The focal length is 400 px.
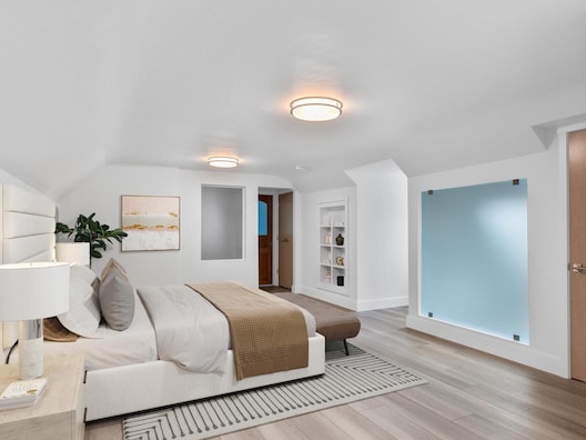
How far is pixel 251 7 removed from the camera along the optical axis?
6.09 feet

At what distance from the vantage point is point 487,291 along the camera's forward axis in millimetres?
4201

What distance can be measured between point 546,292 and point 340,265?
3.61 m

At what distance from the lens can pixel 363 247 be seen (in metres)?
6.37

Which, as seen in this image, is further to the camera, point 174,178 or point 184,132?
point 174,178

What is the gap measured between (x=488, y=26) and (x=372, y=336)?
3.67 m

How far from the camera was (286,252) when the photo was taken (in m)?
8.43

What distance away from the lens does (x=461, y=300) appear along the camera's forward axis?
451cm

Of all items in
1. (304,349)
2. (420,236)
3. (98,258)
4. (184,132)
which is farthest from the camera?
(98,258)

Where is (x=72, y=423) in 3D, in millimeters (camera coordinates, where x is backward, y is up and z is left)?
(-1733, -867, 936)

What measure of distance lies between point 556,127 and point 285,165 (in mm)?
3811

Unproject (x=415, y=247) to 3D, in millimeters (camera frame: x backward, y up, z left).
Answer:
(-5159, -357, -1614)

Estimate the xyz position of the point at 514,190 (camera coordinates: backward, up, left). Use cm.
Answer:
(-392, 30, -223)

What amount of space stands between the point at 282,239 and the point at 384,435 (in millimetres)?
6336

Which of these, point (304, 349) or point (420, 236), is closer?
point (304, 349)

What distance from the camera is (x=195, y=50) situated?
2306 millimetres

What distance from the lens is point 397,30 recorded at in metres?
2.05

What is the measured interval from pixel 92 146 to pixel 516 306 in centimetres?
450

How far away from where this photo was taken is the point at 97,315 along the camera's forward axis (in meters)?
2.95

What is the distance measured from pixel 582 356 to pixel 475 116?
7.38 ft

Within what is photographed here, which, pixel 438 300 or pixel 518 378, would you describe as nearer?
pixel 518 378

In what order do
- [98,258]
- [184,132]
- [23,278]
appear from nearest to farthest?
[23,278]
[184,132]
[98,258]

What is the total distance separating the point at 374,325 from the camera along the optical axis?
5.33 metres
